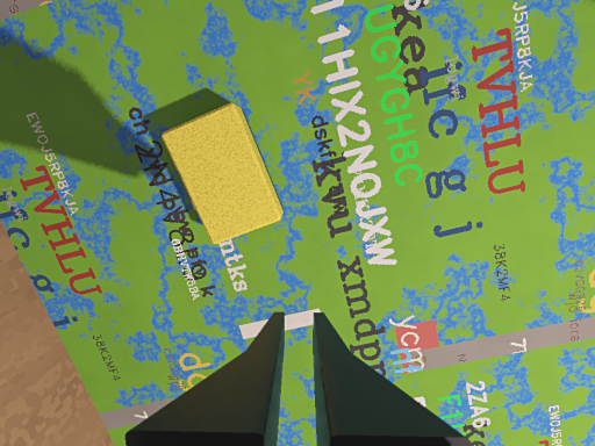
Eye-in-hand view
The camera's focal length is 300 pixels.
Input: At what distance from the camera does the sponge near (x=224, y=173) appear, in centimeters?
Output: 21.2
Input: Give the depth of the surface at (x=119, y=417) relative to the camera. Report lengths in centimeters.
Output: 30.5
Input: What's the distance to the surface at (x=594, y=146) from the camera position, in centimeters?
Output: 22.4
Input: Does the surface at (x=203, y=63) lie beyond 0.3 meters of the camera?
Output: no
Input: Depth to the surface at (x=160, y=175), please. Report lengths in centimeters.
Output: 24.3
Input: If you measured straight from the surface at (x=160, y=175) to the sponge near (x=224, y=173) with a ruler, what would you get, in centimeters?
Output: 6.7
